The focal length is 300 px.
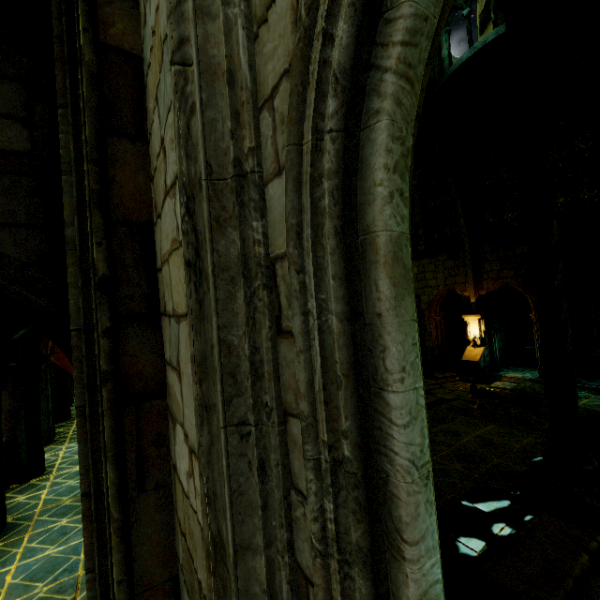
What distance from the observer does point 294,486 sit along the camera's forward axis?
4.30ft

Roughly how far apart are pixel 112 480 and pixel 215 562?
1.16 meters

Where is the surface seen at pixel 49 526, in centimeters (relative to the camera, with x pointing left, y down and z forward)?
(529, 478, 633)

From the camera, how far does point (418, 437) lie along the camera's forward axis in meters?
1.02

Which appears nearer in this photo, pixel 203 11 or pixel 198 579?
pixel 203 11

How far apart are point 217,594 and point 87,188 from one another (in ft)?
8.35

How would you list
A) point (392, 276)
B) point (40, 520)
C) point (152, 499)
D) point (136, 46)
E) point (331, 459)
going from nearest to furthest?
point (392, 276), point (331, 459), point (152, 499), point (136, 46), point (40, 520)

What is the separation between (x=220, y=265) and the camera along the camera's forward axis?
141cm

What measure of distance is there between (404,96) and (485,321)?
17541mm

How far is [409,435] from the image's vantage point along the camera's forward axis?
99 centimetres

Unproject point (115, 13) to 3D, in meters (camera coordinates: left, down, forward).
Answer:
(1.43, -2.23, 2.33)

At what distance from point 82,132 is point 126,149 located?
0.28m

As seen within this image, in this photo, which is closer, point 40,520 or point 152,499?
point 152,499

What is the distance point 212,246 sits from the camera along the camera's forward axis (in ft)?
4.56

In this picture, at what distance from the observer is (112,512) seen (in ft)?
6.75

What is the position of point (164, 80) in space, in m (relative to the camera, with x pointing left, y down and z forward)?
(0.76, -1.24, 1.69)

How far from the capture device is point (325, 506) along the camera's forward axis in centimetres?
110

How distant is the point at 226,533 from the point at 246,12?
7.92ft

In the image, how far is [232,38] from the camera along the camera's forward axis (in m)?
1.44

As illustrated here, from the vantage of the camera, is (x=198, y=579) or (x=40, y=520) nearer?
(x=198, y=579)

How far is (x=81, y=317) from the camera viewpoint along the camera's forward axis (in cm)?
214

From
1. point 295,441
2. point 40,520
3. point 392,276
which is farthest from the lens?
point 40,520

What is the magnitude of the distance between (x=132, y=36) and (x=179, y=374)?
268cm
